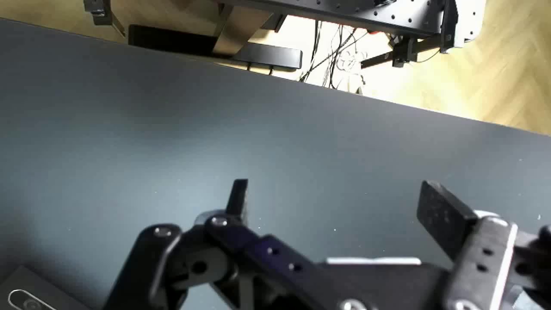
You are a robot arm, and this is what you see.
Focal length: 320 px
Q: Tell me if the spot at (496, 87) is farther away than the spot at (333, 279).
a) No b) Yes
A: b
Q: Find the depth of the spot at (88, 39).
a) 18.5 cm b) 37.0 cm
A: b
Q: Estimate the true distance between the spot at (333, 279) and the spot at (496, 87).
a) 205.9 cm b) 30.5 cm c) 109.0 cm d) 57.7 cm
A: a
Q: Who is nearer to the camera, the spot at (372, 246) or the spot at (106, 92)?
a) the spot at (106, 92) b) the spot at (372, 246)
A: a
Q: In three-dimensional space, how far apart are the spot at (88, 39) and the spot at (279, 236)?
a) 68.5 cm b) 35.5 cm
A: b
